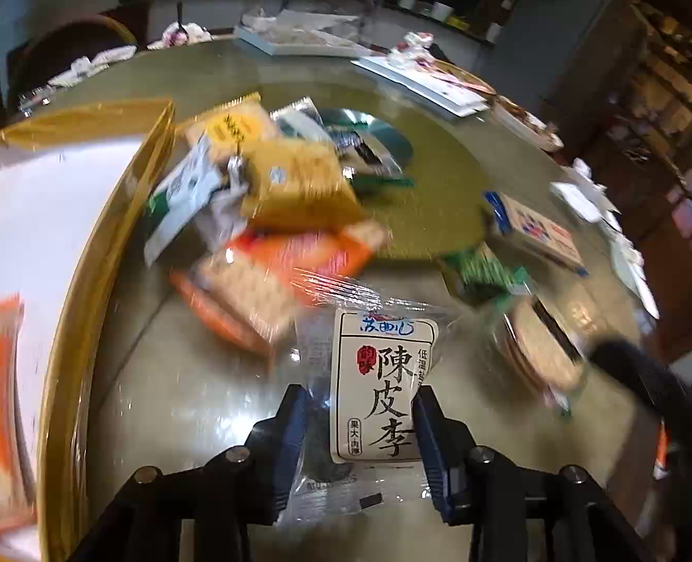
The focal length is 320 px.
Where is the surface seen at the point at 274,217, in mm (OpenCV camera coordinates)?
(-36, -32, 157)

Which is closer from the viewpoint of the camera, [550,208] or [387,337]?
[387,337]

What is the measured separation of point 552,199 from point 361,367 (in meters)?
0.502

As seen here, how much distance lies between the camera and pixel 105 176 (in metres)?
0.187

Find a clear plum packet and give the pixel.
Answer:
(382, 375)

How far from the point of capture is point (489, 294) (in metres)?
0.199

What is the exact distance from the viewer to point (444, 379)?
0.205 meters

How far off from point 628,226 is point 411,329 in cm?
153.2

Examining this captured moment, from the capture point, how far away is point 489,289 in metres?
0.193

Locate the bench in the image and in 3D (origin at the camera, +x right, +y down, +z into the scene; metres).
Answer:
(197,401), at (-0.084, 0.065, 0.156)

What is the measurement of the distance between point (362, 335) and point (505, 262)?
24.5 centimetres

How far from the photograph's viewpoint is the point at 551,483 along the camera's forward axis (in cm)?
6.0

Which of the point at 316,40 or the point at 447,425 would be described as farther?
the point at 316,40

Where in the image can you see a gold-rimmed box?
[104, 208]

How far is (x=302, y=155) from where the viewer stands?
0.169 metres

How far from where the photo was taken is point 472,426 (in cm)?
18.9

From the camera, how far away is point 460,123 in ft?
1.597

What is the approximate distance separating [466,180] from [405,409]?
30.1 cm

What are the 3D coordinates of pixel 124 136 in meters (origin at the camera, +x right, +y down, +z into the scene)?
(-0.193, -0.131, 0.210)

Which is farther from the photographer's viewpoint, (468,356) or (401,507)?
(468,356)
